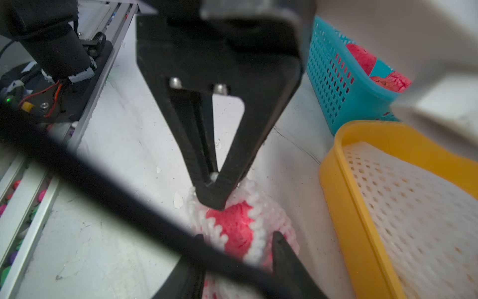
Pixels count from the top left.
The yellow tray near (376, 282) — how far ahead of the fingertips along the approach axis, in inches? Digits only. 0.3
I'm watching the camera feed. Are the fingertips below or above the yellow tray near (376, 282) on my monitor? above
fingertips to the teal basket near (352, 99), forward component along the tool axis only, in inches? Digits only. 5.8
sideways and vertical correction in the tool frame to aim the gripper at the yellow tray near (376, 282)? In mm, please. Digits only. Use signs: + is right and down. [106, 56]
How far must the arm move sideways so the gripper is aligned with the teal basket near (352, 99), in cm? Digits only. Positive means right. 14.2
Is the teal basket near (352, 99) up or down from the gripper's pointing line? up
